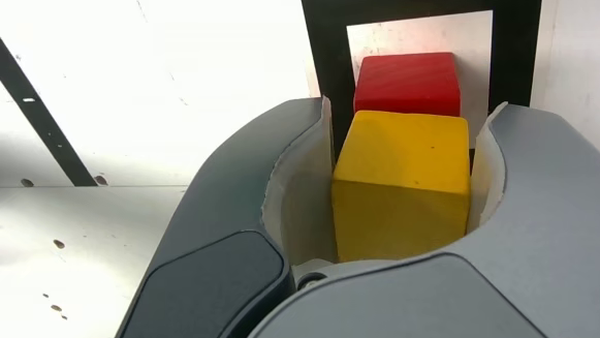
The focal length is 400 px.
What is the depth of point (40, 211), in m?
0.304
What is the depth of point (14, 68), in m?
0.227
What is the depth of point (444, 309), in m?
0.055
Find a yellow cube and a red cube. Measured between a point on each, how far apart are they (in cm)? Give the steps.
Yellow cube: at (402, 183), depth ≈ 11.2 cm
Red cube: at (406, 84), depth ≈ 15.9 cm
Difference across the image ≈ 3.5 cm
Depth difference = 15.9 − 11.2 = 4.7 cm
Distance = √(difference across the image² + depth difference²) = √(3.5² + 4.7²) = 5.9 cm
